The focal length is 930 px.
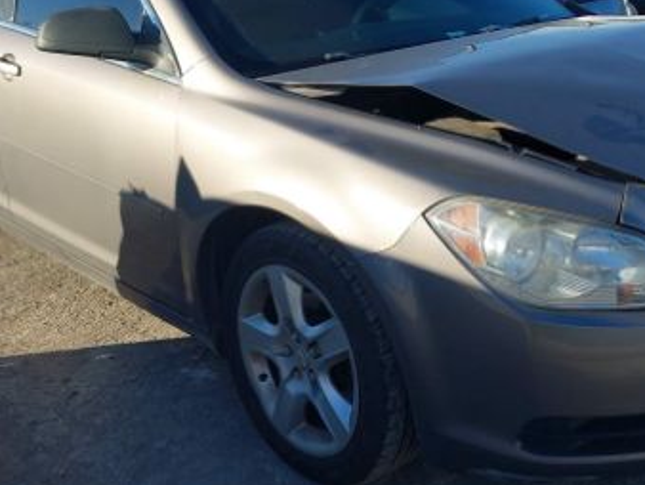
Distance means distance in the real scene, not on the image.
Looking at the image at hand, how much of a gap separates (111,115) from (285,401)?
1.11 meters

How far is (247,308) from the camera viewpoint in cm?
276

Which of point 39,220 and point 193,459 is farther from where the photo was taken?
point 39,220

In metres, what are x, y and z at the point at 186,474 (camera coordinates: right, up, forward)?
(-0.40, -0.68, 2.83)

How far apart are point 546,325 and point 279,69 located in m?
1.22

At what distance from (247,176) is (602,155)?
97 cm

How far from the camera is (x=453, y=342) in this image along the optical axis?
2.19 metres

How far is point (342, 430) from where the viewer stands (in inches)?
101

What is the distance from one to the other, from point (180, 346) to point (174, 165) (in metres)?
0.93

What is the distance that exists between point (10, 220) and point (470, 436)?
2.40 meters

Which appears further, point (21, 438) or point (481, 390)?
point (21, 438)

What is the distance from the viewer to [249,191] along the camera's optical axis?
102 inches

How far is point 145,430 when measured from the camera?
120 inches

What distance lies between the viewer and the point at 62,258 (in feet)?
12.1

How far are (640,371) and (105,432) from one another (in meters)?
1.74

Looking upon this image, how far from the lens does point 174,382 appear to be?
3.32m

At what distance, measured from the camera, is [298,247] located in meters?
2.46

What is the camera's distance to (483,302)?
2.13 m

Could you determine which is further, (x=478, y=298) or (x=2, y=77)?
(x=2, y=77)

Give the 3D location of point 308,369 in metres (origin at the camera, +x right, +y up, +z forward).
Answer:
(-0.04, -0.35, 2.63)

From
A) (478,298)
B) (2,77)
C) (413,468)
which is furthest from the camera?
(2,77)

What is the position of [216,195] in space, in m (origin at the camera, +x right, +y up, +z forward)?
(-0.30, 0.14, 2.70)

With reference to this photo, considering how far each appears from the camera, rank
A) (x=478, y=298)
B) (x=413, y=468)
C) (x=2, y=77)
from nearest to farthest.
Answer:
(x=478, y=298)
(x=413, y=468)
(x=2, y=77)
